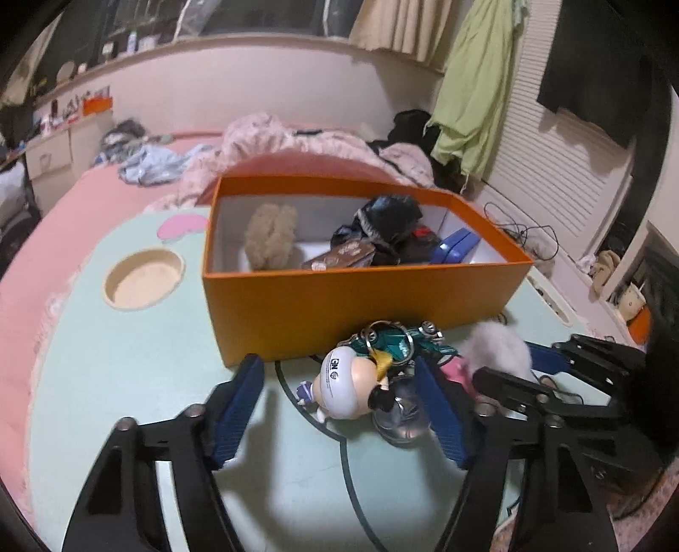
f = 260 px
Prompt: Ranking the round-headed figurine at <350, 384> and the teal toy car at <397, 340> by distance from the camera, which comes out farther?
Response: The teal toy car.

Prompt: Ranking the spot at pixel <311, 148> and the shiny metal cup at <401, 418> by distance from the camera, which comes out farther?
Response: The spot at pixel <311, 148>.

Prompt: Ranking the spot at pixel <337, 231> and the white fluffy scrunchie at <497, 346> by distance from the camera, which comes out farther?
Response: The spot at pixel <337, 231>.

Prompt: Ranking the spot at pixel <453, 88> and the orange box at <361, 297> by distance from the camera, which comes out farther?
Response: The spot at pixel <453, 88>.

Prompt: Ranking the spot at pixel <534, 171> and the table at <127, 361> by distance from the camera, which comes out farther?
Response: The spot at pixel <534, 171>.

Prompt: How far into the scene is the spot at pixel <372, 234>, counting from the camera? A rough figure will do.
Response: Around 20 cm.

